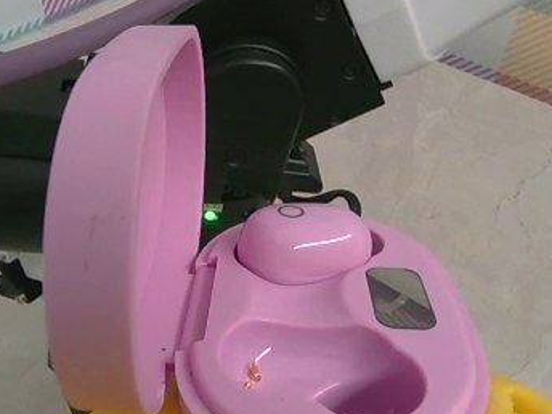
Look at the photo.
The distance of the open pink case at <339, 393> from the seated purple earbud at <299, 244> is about 2.4 centimetres.
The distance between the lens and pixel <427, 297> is 9.0 centimetres.
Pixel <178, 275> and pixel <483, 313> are 40.8 centimetres apart.
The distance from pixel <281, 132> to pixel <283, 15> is 3.4 centimetres.
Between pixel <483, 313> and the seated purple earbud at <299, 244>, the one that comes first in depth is the seated purple earbud at <299, 244>.
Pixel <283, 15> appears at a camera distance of 17.4 centimetres.
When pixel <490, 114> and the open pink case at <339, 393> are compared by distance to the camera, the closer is the open pink case at <339, 393>.
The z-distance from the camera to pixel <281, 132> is 18.6 centimetres.
